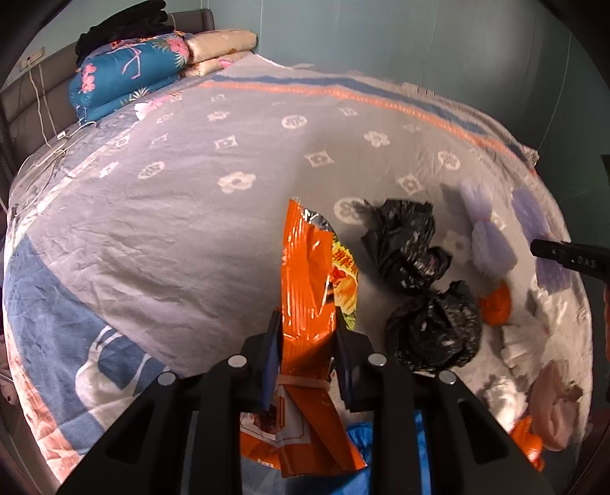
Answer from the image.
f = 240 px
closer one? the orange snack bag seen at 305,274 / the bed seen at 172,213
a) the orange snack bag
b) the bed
a
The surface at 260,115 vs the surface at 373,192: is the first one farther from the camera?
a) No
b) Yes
b
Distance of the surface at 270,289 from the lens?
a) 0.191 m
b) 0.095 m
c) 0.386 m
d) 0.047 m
a
